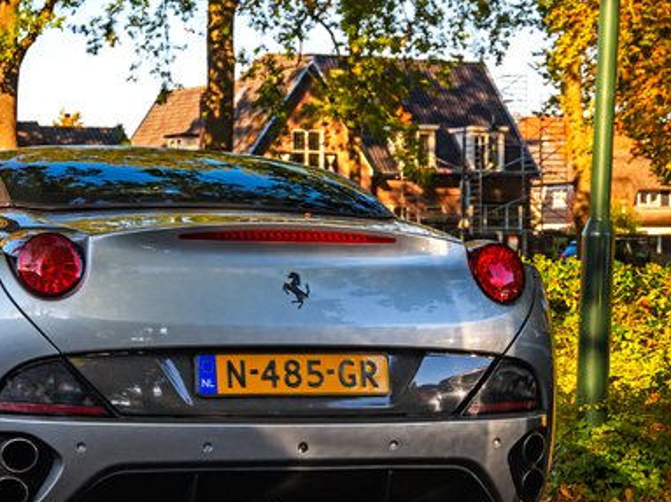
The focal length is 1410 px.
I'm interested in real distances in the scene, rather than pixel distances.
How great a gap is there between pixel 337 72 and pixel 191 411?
76.1ft

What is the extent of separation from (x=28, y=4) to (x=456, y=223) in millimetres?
38815

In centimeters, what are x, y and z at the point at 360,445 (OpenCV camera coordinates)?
(7, 56, 408)

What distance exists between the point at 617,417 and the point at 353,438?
349 cm

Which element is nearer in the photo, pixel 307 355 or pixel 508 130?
pixel 307 355

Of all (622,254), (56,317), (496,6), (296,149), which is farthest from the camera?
(296,149)

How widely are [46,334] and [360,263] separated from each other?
97 centimetres

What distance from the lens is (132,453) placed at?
3.90 meters

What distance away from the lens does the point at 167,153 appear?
17.8ft

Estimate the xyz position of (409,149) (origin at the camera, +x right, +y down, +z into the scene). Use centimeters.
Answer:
(161, -223, 3102)

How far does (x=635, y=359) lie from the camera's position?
388 inches

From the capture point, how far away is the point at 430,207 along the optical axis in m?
62.6

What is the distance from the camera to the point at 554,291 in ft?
48.2

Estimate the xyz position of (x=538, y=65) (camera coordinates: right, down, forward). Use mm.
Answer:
(4583, -4193, 32078)

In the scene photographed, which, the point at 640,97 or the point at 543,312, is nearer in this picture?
the point at 543,312

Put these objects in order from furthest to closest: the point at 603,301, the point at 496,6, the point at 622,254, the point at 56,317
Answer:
the point at 622,254 > the point at 496,6 > the point at 603,301 > the point at 56,317

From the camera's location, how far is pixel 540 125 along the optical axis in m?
67.3

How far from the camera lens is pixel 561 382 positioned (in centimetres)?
995

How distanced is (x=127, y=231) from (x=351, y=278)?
68 centimetres

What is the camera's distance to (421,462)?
4.18 meters

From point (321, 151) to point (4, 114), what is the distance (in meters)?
37.2

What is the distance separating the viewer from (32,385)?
3921 millimetres

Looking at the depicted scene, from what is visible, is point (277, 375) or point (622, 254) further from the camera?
point (622, 254)
